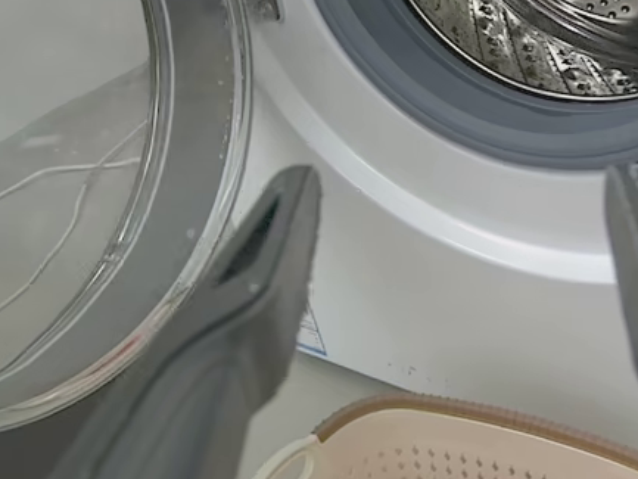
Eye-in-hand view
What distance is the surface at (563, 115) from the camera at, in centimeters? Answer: Roughly 47.6 cm.
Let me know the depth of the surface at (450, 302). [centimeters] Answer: Somewhere near 59.9 cm.
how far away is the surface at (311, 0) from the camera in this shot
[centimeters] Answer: Estimated at 51.6 cm.
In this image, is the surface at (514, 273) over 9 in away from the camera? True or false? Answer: True
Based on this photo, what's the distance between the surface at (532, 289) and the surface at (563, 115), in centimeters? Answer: Estimated: 13.4 cm.
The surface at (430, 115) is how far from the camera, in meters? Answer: It's 0.513 m away.
